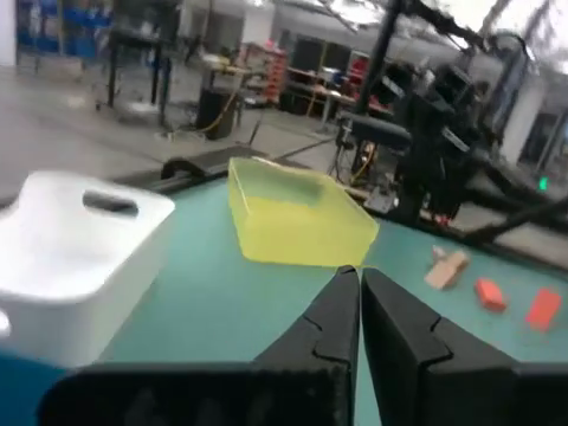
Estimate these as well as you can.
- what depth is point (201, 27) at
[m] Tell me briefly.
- The distance between the lens and point (201, 27) is 4.722 m.
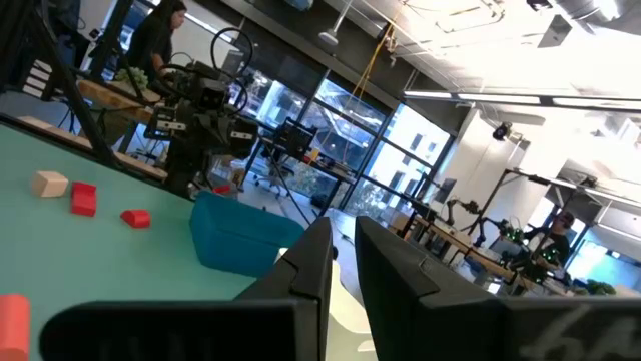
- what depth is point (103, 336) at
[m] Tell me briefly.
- The distance between the lens and point (103, 336) is 0.035 m.
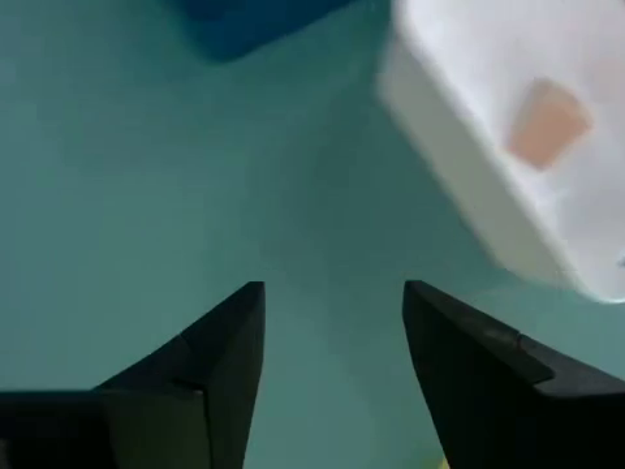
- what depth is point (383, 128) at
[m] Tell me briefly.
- The distance between the lens and point (383, 128) is 0.284 m.
